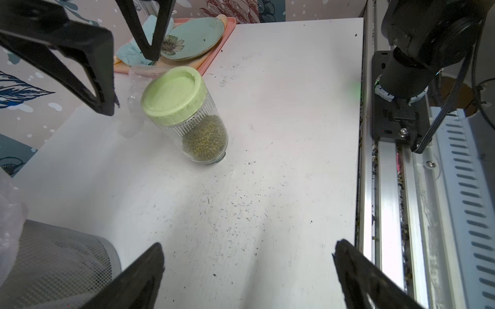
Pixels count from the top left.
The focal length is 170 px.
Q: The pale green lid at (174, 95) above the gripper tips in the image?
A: Yes.
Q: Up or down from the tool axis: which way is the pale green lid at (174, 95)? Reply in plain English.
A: In the gripper's own frame, the vertical direction toward the pale green lid at (174, 95) is up.
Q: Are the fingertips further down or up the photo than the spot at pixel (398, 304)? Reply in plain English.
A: The fingertips are further up in the photo.
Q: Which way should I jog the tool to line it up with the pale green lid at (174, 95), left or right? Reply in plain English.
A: To center on the pale green lid at (174, 95), the arm must translate left.
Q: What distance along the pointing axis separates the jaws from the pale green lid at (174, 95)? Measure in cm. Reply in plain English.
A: The forward distance from the fingertips along the approach axis to the pale green lid at (174, 95) is 15.6 cm.
